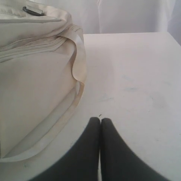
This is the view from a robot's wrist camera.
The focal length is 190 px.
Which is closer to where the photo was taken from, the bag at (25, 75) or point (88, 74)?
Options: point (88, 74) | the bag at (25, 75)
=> the bag at (25, 75)
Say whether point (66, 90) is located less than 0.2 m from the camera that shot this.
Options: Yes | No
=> No
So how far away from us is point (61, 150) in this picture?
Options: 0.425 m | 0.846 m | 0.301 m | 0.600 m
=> 0.301 m
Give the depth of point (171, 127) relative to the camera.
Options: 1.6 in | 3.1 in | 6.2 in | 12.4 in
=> 12.4 in
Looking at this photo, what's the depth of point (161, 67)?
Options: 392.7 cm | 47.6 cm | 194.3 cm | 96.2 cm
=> 47.6 cm
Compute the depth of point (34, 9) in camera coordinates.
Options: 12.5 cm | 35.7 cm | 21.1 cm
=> 35.7 cm
